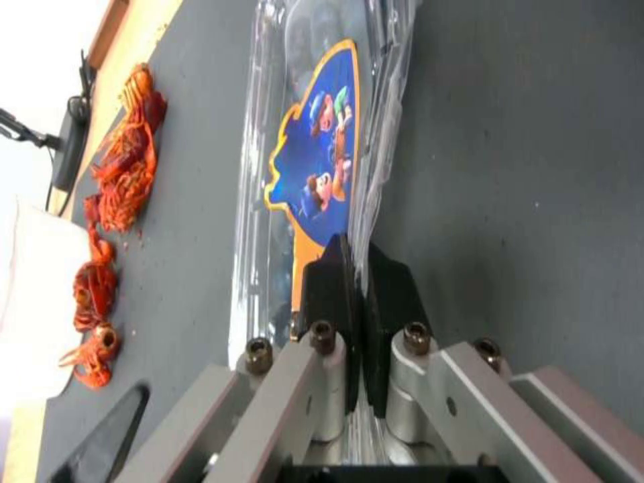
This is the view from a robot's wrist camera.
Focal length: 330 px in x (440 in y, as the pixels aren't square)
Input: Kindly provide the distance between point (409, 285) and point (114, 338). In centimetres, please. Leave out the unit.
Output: 34.4
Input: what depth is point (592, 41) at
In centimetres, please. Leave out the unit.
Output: 11.1
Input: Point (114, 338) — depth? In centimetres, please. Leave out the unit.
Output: 33.8
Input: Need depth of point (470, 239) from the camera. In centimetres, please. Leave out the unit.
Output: 12.8
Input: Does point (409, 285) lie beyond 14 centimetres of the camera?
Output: No
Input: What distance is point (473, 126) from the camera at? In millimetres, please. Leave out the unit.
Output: 134
